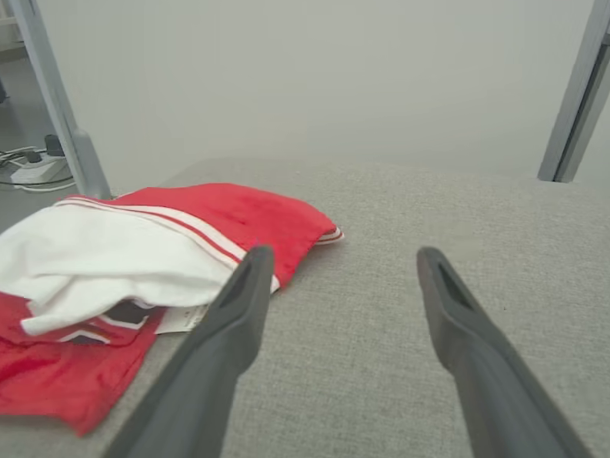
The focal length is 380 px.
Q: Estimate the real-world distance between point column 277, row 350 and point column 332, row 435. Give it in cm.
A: ~5.7 cm.
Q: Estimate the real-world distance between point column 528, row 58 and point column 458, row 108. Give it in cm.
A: ~12.9 cm.
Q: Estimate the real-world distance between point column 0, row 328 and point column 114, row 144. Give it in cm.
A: ~77.7 cm.
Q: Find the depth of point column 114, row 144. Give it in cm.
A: ~90.7 cm.
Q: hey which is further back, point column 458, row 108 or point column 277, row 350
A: Point column 458, row 108.
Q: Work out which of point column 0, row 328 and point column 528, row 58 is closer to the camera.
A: Point column 0, row 328.
